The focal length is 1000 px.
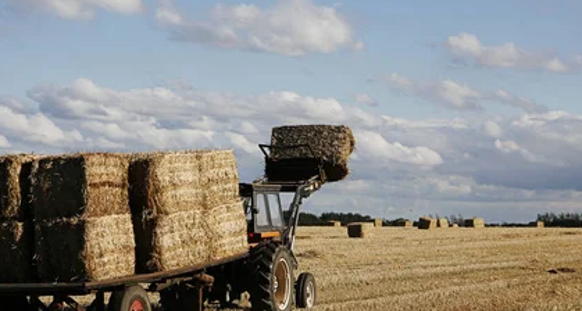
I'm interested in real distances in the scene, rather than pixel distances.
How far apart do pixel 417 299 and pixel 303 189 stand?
2649 millimetres

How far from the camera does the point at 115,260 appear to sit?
11.7 m

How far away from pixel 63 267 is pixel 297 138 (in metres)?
7.97

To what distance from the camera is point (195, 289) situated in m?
13.6

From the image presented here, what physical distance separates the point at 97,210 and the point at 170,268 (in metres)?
1.39

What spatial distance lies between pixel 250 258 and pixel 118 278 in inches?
111

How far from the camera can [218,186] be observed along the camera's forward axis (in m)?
13.6

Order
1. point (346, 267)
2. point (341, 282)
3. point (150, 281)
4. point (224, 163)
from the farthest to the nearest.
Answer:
point (346, 267) > point (341, 282) > point (224, 163) > point (150, 281)

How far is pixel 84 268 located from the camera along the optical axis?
446 inches

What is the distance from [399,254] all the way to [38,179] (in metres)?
18.9

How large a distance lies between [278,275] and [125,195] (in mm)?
3344

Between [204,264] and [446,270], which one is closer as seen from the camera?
[204,264]

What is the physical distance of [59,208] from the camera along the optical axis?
1155 cm

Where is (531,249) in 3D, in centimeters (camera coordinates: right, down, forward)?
(768, 300, 3229)

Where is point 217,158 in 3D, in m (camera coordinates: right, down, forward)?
(-1.01, 0.05, 13.66)

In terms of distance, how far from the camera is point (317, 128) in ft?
61.5

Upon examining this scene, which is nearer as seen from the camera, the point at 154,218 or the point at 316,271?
the point at 154,218

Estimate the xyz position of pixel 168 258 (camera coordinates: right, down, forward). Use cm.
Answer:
(-153, 129, 1238)

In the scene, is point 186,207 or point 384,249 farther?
point 384,249

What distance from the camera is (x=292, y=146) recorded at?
17.9m

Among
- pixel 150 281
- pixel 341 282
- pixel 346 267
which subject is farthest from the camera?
pixel 346 267

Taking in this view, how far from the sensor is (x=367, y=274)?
855 inches

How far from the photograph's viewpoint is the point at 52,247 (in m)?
11.5
